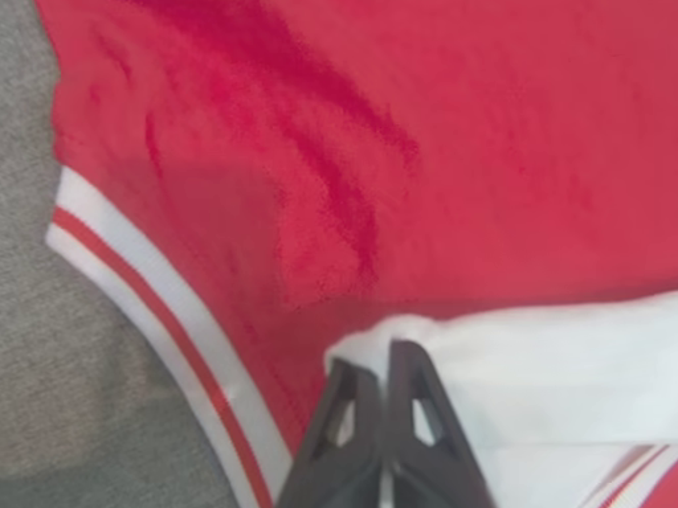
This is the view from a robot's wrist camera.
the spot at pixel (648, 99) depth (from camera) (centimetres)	18.6
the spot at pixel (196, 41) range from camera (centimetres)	15.3
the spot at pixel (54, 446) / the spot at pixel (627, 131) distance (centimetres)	17.3
